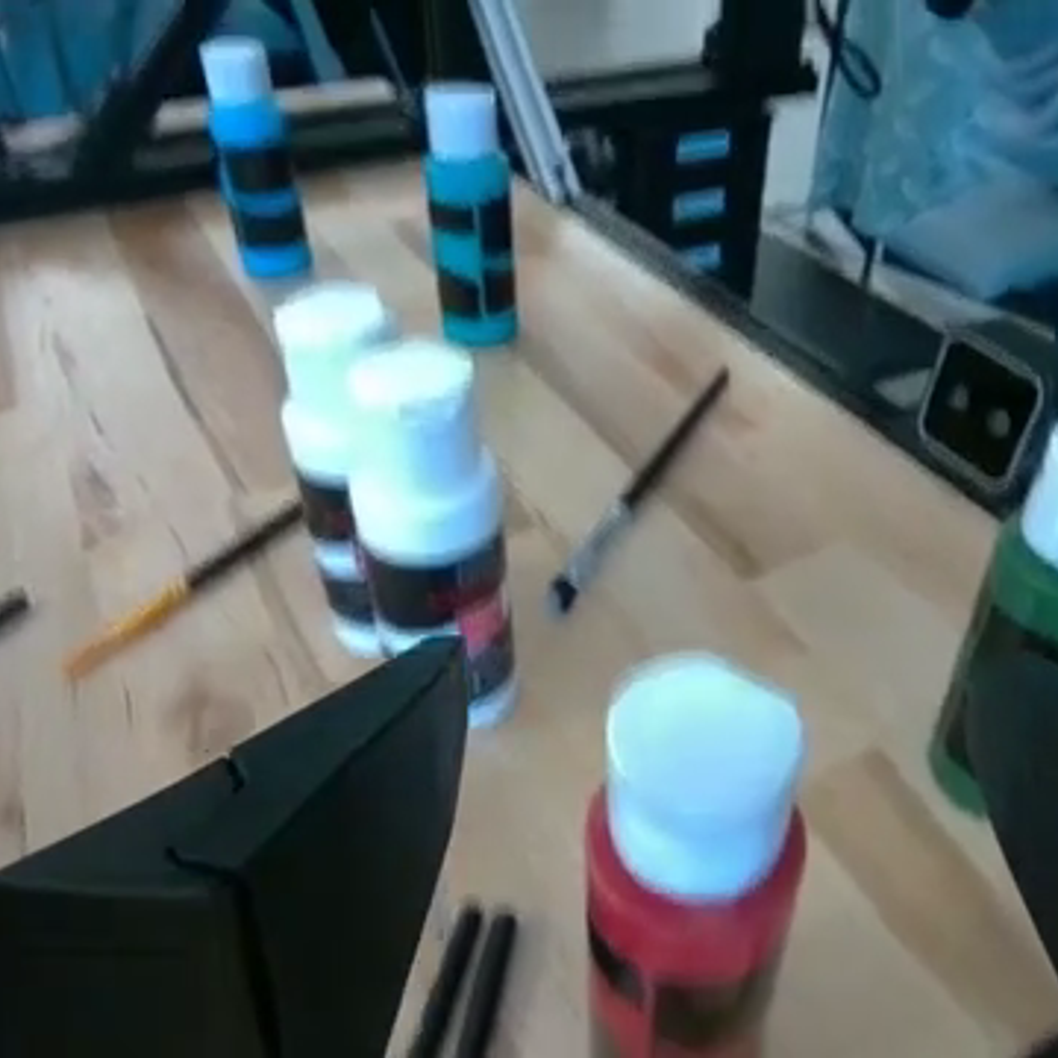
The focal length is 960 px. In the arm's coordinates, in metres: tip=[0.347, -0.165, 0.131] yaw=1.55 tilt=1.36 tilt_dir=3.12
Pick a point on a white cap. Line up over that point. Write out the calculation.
White cap: pixel (692, 853)
Spot straight below the gripper: (717, 835)
Offset right in the picture ≈ -0.003 m
Offset up in the picture ≈ 0.001 m
Picture right, in the arm's axes = (cos(yaw), sin(yaw)) = (cos(1.55), sin(1.55)) = (0.021, 1.000)
Picture up, in the arm's axes = (-sin(yaw), cos(yaw)) = (-1.000, 0.021)
Move = offset right * picture right + offset up * picture up = -0.003 * (0.021, 1.000) + 0.001 * (-1.000, 0.021) = (-0.001, -0.003) m
Goal = tip + move = (0.347, -0.165) + (-0.001, -0.003) = (0.346, -0.168) m
Length of the move = sqrt((-0.001)^2 + (-0.003)^2) = 0.003 m
Lined up before the move (within 0.02 m)? 0.003 < 0.02, so yes
